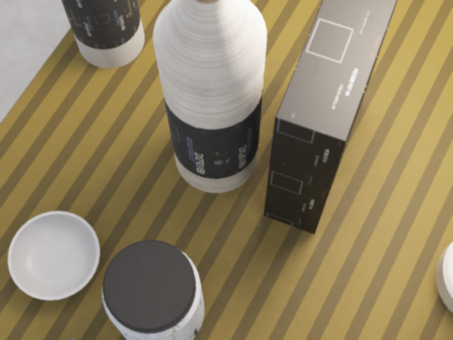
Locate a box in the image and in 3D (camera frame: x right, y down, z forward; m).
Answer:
[323, 108], at (0.072, -0.046, 0.548)

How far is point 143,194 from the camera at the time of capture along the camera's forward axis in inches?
30.20

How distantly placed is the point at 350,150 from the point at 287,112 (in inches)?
9.97

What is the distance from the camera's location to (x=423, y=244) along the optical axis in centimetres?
74.4

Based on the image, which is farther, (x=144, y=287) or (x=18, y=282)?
(x=18, y=282)

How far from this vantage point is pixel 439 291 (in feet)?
2.362

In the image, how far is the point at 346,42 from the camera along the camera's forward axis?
570 millimetres

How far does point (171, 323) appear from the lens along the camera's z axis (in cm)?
60.3

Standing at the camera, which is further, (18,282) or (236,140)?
(18,282)

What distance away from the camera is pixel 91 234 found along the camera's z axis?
2.395 feet

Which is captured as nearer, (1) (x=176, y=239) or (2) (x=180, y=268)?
(2) (x=180, y=268)

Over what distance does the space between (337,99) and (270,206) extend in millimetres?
198

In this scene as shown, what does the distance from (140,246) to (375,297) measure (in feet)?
0.814

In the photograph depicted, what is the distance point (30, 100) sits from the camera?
81.0 cm

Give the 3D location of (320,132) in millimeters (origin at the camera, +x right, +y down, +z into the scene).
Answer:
(70, -28, 541)

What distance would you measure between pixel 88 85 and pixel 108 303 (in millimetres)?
297

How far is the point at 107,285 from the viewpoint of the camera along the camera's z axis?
0.615 meters

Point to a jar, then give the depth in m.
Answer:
(153, 292), 0.612 m

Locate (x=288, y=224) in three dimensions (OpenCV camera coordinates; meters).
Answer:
(0.063, 0.056, 0.752)
